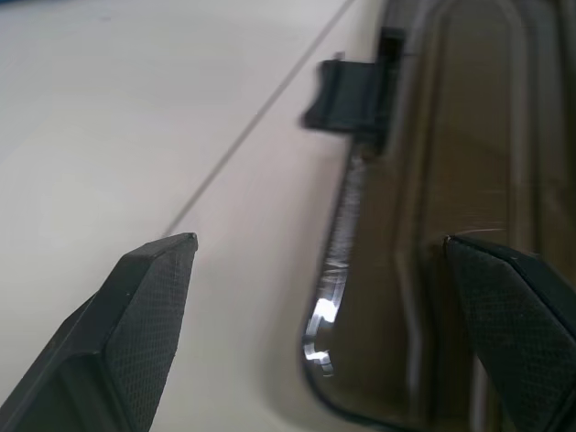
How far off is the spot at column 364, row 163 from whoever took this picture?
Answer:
0.113 m
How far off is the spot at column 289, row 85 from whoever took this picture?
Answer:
0.135 m
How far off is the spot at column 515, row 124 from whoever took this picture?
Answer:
0.117 m
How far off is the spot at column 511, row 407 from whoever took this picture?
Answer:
0.070 m
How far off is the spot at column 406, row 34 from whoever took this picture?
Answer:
0.137 m
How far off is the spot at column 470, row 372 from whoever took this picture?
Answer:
0.083 m
